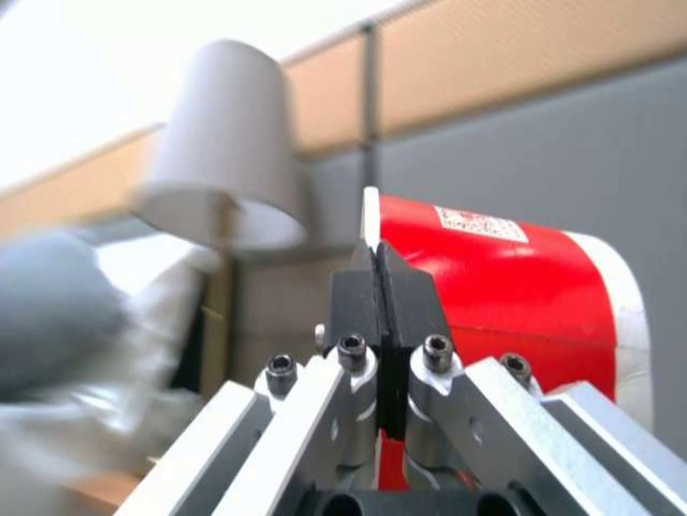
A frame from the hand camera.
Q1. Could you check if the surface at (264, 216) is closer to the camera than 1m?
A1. yes

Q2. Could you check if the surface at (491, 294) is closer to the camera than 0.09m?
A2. no

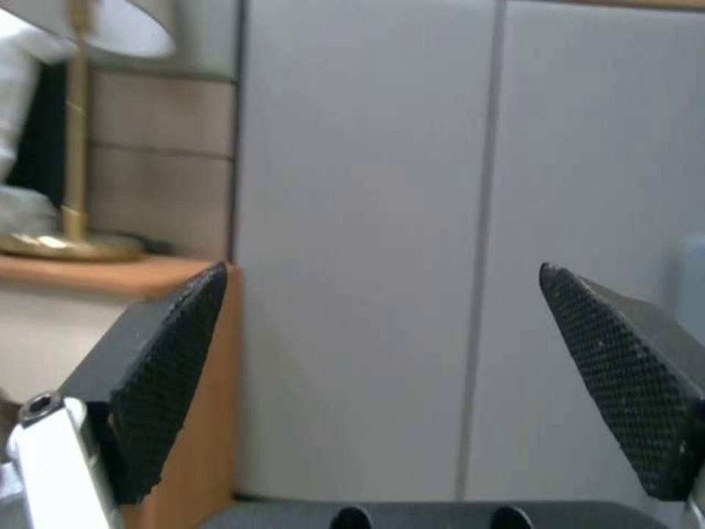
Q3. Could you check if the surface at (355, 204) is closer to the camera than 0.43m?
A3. no

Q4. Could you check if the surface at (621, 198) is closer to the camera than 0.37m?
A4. no

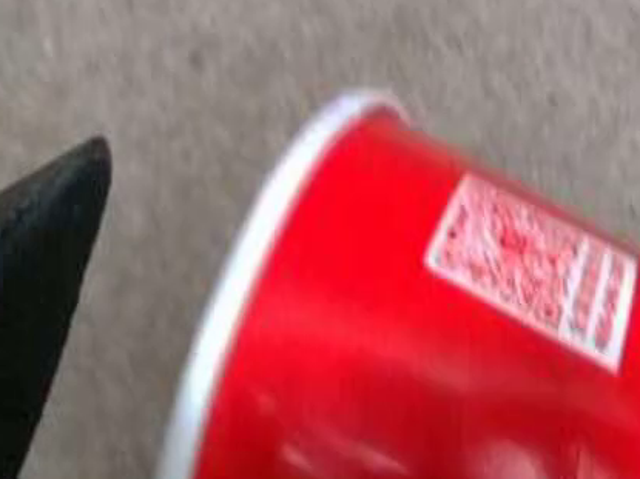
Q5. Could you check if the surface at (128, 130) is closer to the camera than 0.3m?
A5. yes

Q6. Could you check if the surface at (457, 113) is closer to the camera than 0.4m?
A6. yes

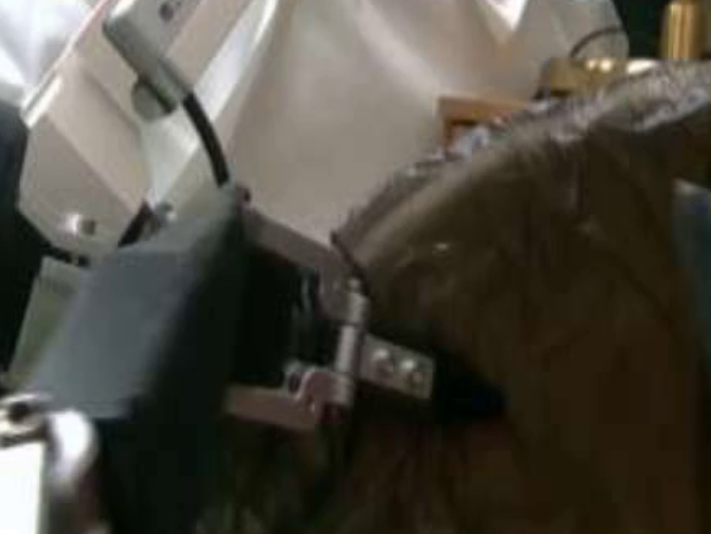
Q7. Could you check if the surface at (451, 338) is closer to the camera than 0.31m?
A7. yes

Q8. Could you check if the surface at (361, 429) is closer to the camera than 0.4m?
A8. yes

